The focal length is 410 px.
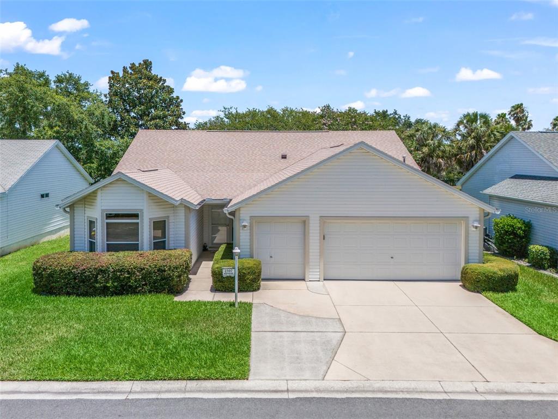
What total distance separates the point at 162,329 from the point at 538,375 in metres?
7.64

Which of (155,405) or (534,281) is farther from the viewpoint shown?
(534,281)

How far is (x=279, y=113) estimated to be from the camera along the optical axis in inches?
1973

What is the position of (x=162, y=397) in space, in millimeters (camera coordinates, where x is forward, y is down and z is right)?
(6781, 3089, -1918)

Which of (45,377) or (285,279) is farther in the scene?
(285,279)

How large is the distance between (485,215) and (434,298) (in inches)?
159

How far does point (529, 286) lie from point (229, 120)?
4167cm

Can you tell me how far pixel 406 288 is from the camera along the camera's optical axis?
13.4m

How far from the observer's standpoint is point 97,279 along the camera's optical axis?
1198cm

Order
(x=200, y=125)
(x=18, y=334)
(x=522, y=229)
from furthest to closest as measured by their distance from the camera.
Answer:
1. (x=200, y=125)
2. (x=522, y=229)
3. (x=18, y=334)

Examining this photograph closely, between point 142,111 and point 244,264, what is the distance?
2816cm

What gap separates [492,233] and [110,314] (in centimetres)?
1895

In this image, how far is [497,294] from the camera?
41.0 ft

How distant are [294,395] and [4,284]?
36.2 feet

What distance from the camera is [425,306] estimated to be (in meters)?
11.6

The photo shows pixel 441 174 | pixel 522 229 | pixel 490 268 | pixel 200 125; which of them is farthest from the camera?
pixel 200 125

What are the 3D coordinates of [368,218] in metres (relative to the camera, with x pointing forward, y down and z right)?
(14.05, 0.31, 3.03)

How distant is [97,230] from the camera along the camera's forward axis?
14023mm

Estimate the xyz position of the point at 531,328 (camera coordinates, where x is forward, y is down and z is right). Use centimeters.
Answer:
(988, 283, 602)

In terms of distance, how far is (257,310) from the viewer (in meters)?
11.1

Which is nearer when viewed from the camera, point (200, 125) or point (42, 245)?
point (42, 245)

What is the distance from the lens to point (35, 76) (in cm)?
3834

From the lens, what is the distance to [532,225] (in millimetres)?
17641
